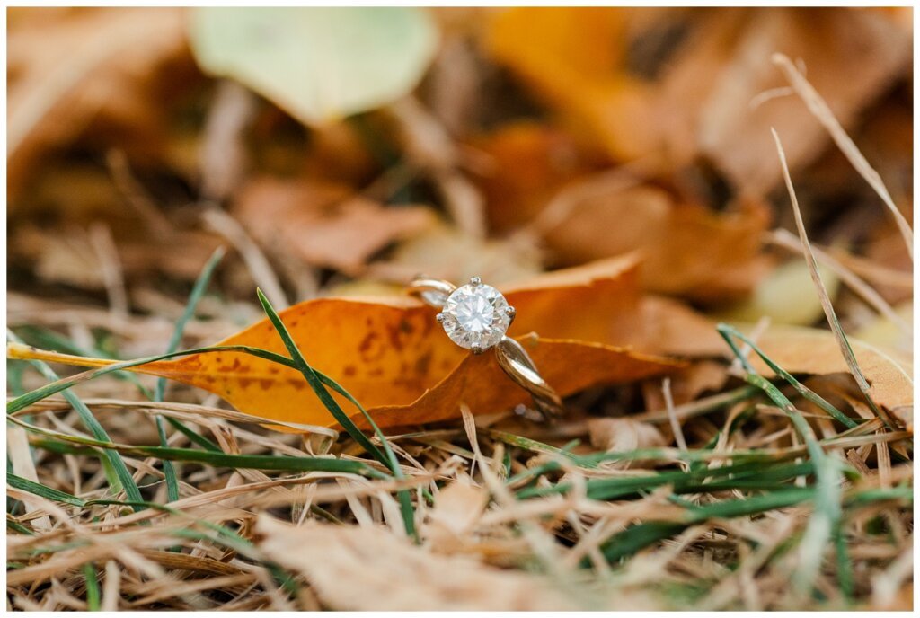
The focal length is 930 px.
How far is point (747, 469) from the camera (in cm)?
8.4
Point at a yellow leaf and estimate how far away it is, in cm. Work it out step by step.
Location: (424, 352)
Endpoints: (42, 357), (673, 361)
Size in the image = sqrt((673 - 42)**2 + (361 - 357)**2) = 631 px
Physical size ~ 6.6 cm
Distance from the camera = focal length * physical size / size in the image = 930 * 6.6 / 631 = 9.7 cm
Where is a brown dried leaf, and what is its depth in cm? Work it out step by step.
Location: (399, 573)
Endpoints: (259, 545), (576, 606)
Size in the image = sqrt((576 - 259)**2 + (606 - 545)**2) = 323 px
Physical size ~ 2.6 cm
Distance from the camera = focal length * physical size / size in the image = 930 * 2.6 / 323 = 7.5 cm
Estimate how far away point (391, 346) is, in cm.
9.9
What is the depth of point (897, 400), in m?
0.088
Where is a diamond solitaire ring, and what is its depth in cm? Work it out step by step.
Location: (487, 331)
Endpoints: (426, 278), (561, 410)
Size in the image = sqrt((561 - 426)**2 + (410 - 278)**2) = 189 px
Physical size ~ 2.0 cm
Distance from the camera = focal length * physical size / size in the image = 930 * 2.0 / 189 = 9.8 cm
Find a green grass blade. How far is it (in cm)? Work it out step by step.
Location: (821, 472)
Endpoints: (728, 325), (816, 576)
Size in the image = sqrt((816 - 728)**2 + (576 - 325)**2) = 266 px
Physical size ~ 2.2 cm
Distance from the camera = focal length * physical size / size in the image = 930 * 2.2 / 266 = 7.7 cm
